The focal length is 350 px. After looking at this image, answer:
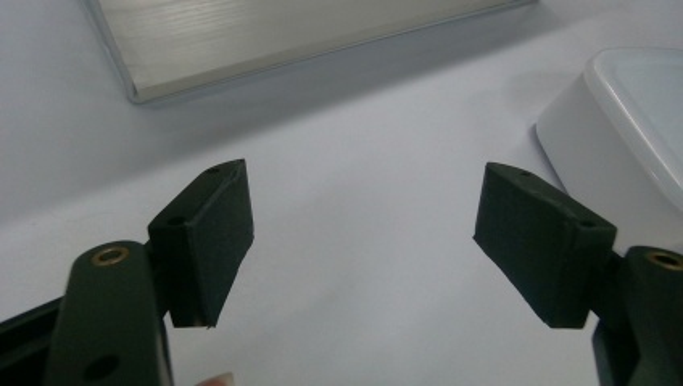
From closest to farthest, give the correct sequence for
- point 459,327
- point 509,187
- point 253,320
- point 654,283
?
point 654,283
point 509,187
point 253,320
point 459,327

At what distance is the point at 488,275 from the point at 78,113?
0.245 metres

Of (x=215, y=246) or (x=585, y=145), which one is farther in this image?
(x=585, y=145)

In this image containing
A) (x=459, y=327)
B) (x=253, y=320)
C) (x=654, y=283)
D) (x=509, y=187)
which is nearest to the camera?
(x=654, y=283)

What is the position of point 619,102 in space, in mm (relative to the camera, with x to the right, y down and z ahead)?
(162, -52, 200)

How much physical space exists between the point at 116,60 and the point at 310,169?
4.99 inches

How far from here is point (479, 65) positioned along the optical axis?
0.948ft

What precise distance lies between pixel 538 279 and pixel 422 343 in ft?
0.330

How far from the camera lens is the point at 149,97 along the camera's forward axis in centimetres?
19.7

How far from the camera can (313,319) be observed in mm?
164

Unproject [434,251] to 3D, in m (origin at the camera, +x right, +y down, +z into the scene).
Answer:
(0.053, 0.033, 0.196)

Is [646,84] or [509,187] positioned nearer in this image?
[509,187]

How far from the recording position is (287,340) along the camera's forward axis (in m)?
0.157

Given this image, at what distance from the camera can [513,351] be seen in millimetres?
178

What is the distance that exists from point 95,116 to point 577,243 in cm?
22.5

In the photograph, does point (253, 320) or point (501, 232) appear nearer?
point (501, 232)

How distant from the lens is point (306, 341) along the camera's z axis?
15.9 centimetres

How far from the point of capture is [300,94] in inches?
9.11

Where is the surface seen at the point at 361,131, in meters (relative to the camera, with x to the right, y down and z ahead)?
(0.014, -0.040, 0.227)

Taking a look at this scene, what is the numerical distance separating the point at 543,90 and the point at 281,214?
9.74 inches

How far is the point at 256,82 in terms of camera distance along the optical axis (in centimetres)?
22.8

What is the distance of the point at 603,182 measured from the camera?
0.705 feet

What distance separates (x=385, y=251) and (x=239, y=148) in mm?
101
